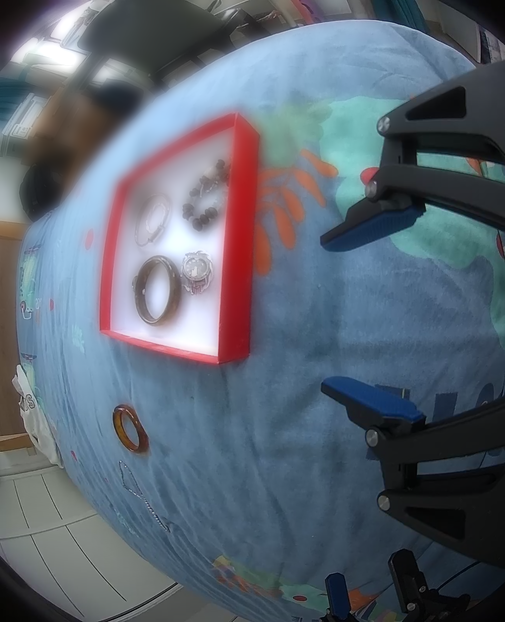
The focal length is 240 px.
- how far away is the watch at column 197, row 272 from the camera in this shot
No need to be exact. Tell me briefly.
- Close to 204 millimeters.
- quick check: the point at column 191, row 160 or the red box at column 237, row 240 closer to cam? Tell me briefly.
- the red box at column 237, row 240
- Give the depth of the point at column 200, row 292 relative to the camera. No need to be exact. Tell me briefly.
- 207 millimeters or so.
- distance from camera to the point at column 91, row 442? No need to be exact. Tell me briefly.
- The depth is 387 millimeters.
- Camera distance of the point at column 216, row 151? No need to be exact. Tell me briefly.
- About 202 millimeters from the camera.
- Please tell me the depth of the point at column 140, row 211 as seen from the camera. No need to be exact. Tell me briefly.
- I'd estimate 262 millimeters.
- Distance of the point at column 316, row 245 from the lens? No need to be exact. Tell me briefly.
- About 158 millimeters from the camera.
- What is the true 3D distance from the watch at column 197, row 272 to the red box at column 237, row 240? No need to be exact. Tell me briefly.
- 61 millimeters or so.
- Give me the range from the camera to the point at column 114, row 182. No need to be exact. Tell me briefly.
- About 310 millimeters.
